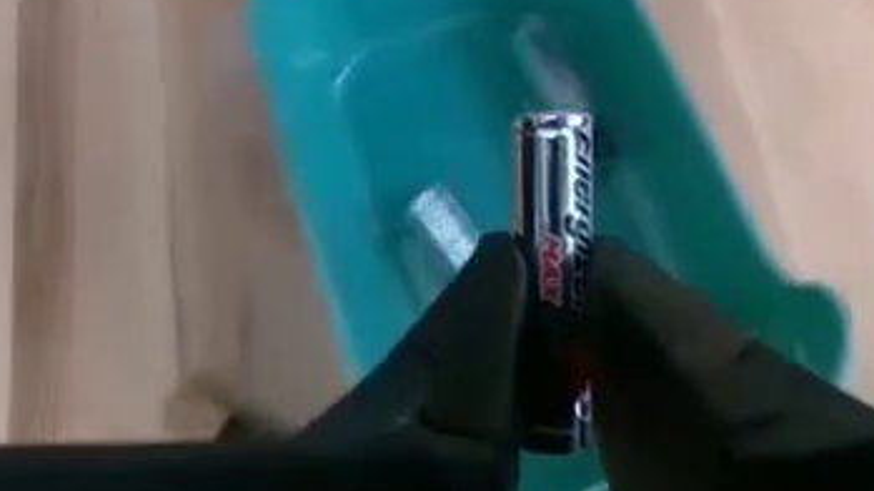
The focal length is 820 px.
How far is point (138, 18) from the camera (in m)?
0.258
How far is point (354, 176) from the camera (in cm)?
23.5
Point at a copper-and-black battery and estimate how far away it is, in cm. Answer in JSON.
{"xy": [554, 136], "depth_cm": 9.9}
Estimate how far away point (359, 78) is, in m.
0.246
